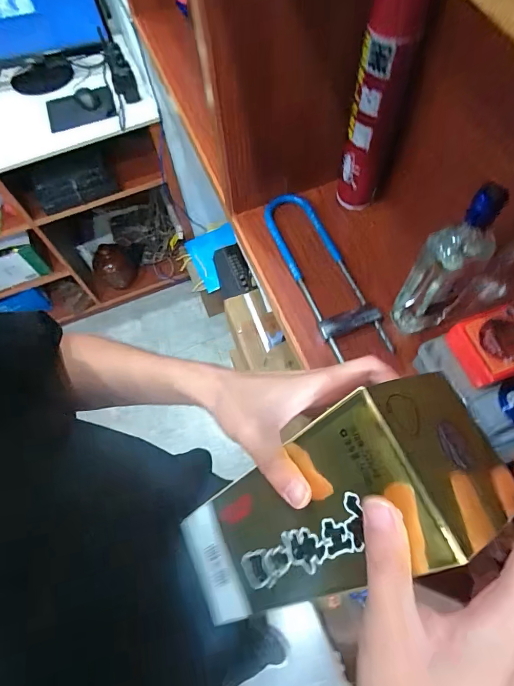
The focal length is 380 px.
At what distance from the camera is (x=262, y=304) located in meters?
1.002

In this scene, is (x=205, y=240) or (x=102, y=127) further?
(x=205, y=240)

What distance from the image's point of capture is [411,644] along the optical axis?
155 mm

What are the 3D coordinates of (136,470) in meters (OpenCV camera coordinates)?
(-0.120, 0.129, 0.372)

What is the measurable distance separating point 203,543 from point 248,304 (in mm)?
755

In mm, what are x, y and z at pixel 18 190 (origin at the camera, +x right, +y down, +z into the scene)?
(-761, -478, 1291)

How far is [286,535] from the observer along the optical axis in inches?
9.06

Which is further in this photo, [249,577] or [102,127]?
[102,127]

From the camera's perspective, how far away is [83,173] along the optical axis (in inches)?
50.70

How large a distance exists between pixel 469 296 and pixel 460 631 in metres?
0.529

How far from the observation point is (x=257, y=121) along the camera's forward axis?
0.745 metres

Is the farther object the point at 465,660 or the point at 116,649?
the point at 116,649

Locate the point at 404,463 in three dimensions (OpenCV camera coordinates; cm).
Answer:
(7.1, 5.9, 17.7)

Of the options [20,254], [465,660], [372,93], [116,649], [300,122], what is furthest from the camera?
[20,254]

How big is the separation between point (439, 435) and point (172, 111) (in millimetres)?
1364

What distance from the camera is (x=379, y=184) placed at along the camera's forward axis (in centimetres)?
66.2

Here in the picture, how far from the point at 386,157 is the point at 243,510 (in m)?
0.582

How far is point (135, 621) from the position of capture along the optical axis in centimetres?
31.1

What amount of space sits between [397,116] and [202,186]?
110.4 cm

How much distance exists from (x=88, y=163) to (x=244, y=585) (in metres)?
1.337

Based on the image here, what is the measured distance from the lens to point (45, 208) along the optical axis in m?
1.340

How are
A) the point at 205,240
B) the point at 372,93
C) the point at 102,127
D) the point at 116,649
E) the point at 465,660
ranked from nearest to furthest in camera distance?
the point at 465,660
the point at 116,649
the point at 372,93
the point at 102,127
the point at 205,240

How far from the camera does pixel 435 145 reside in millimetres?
578
